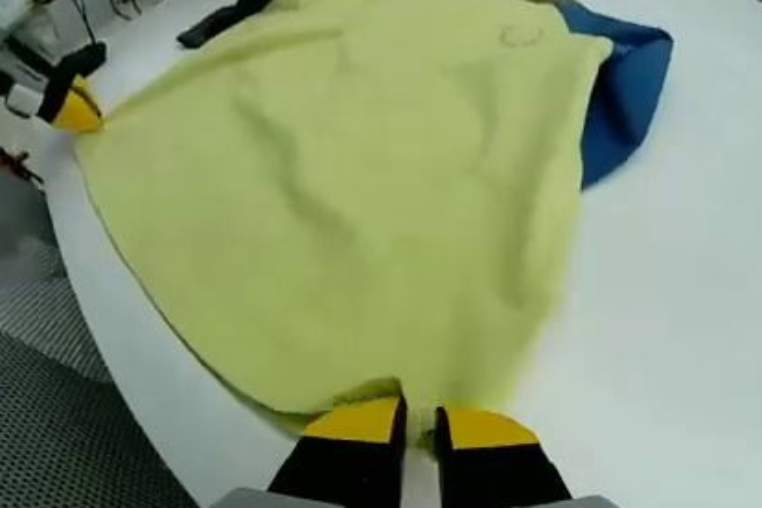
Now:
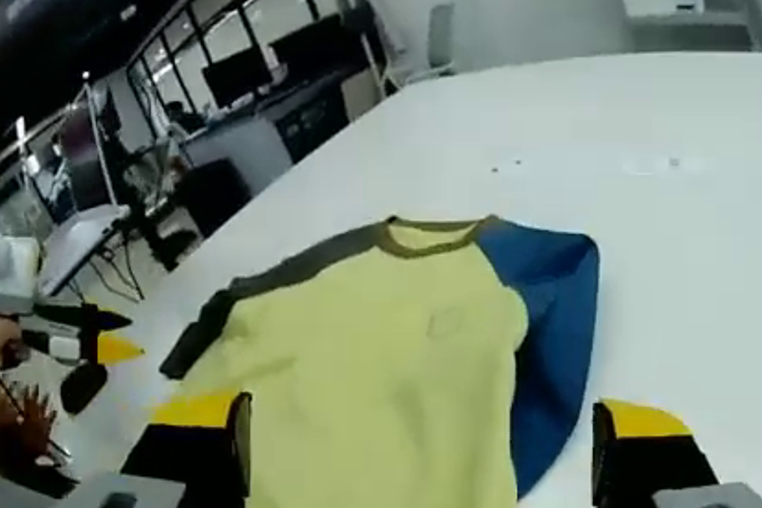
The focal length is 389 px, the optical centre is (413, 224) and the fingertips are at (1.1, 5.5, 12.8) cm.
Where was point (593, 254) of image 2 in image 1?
[666, 42]
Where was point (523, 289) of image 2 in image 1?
[602, 35]
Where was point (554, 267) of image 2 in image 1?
[627, 38]
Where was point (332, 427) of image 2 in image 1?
[381, 83]
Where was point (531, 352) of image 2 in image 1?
[605, 77]
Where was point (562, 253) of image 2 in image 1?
[634, 33]
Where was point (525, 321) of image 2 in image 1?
[606, 50]
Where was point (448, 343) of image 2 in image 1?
[522, 49]
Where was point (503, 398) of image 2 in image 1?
[582, 91]
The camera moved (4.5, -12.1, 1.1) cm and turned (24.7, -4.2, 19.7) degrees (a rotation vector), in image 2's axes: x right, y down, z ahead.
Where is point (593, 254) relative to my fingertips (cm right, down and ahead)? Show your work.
Match in image 1: (666, 42)
Lens distortion: too large to triangulate
Estimated depth ≈ 26.1 cm
Right of the camera ≈ 13.1 cm
Down from the camera ≈ 2.2 cm
From the fingertips = (right, down, depth) - fingertips = (13.1, 2.2, 26.1) - (1.1, 5.5, 12.8) = (12.0, -3.3, 13.3) cm
Would the fingertips close on that exact spot? no
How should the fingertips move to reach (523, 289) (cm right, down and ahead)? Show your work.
Match in image 1: (602, 35)
Lens distortion: too large to triangulate
Estimated depth ≈ 28.9 cm
Right of the camera ≈ 8.5 cm
Down from the camera ≈ 5.1 cm
From the fingertips = (right, down, depth) - fingertips = (8.5, 5.1, 28.9) - (1.1, 5.5, 12.8) = (7.4, -0.4, 16.1) cm
Would the fingertips close on that exact spot? no
